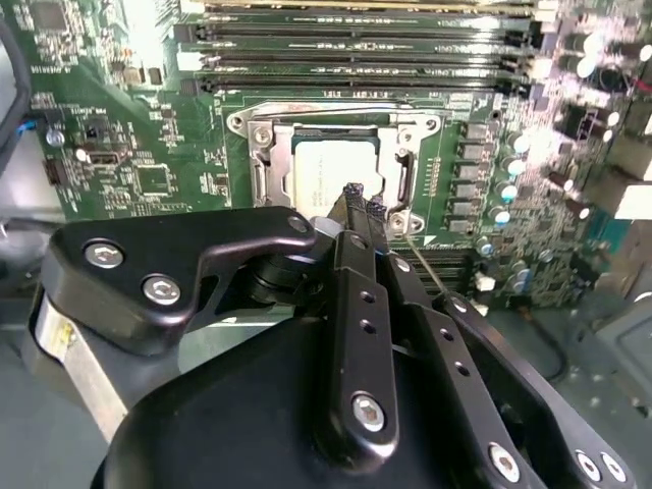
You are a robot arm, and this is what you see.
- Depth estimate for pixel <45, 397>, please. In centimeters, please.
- around 19.9 centimeters
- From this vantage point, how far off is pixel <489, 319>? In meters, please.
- around 0.254 meters
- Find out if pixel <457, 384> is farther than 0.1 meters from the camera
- no
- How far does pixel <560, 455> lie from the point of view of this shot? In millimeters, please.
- around 78 millimeters
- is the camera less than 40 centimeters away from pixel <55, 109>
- yes
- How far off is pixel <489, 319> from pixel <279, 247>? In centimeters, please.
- around 19.6 centimeters
